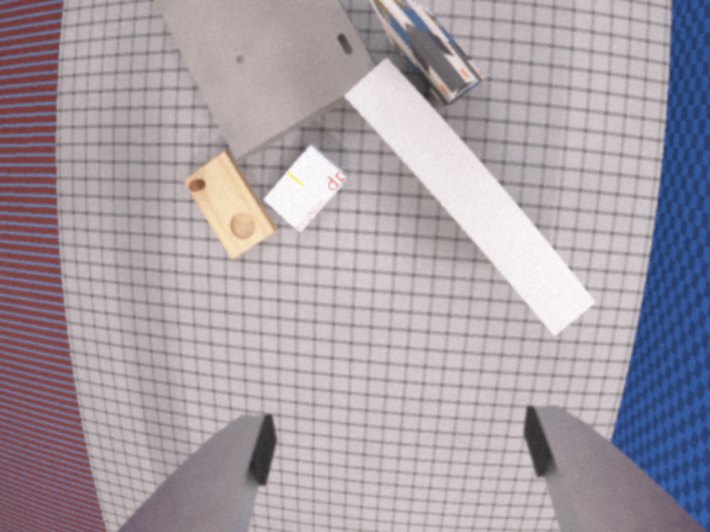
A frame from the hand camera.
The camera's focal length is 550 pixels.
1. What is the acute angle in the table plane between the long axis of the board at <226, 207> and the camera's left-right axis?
About 58°
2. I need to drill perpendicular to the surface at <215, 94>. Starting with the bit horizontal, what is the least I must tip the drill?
About 90°
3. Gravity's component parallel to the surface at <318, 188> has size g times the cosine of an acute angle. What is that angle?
About 90°
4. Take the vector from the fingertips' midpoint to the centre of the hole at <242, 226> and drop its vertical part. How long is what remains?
About 136 mm
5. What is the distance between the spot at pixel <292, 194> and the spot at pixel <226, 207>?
About 54 mm
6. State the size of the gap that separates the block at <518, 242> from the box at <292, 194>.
About 47 mm
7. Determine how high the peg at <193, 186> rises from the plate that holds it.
About 13 mm
